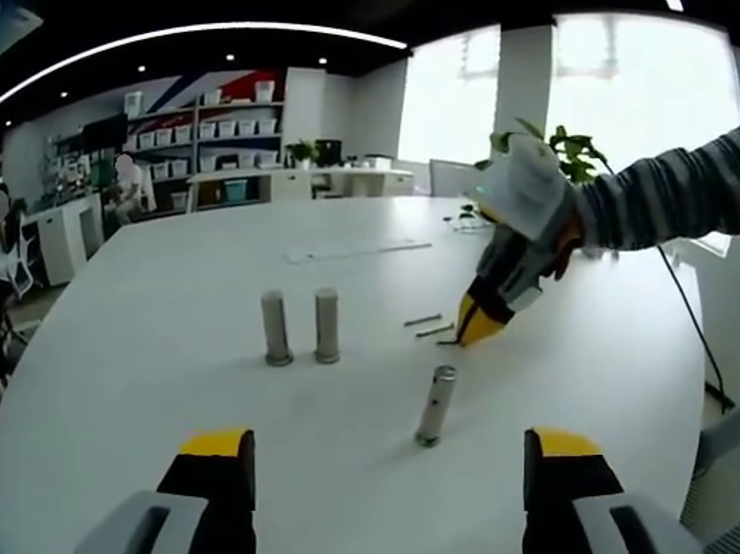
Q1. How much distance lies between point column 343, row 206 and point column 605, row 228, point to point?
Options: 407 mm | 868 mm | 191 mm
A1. 868 mm

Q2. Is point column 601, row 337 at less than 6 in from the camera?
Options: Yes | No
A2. No

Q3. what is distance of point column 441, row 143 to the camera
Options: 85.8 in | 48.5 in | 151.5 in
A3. 151.5 in

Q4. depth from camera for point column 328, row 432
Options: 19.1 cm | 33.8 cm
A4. 19.1 cm

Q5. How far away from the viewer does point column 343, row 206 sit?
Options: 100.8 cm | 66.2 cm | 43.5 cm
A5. 100.8 cm

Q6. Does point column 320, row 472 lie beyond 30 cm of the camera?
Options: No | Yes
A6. No

